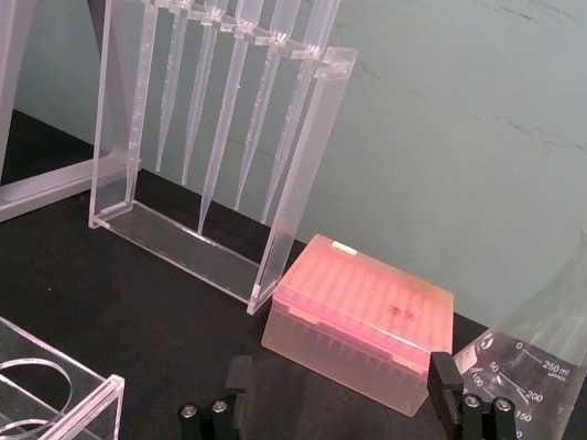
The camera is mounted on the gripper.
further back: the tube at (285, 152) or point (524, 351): the tube at (285, 152)
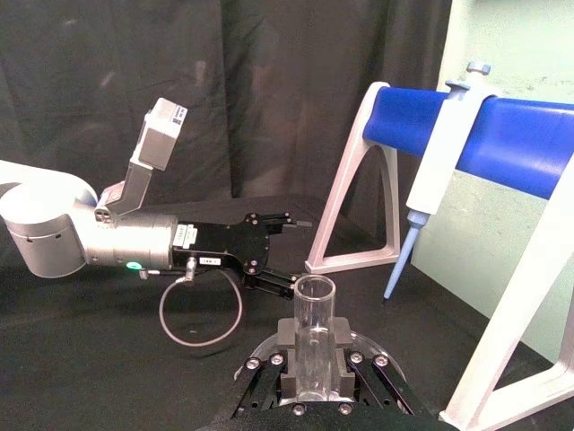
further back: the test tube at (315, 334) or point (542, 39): point (542, 39)
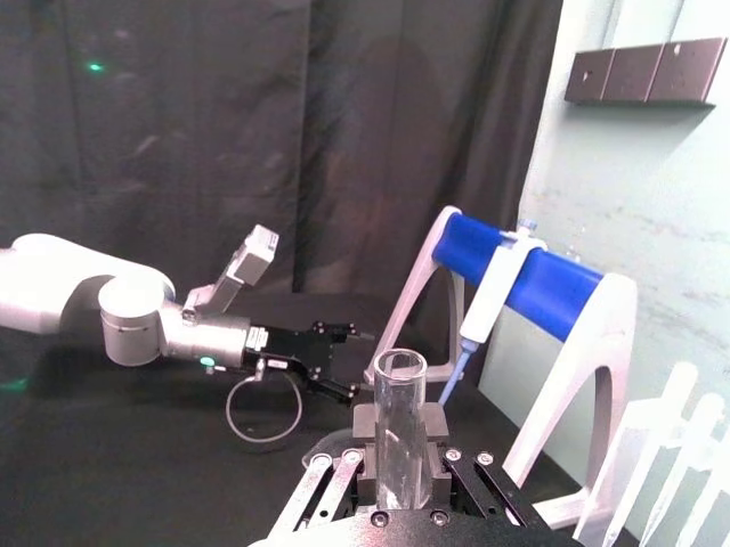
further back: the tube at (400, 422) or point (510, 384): point (510, 384)
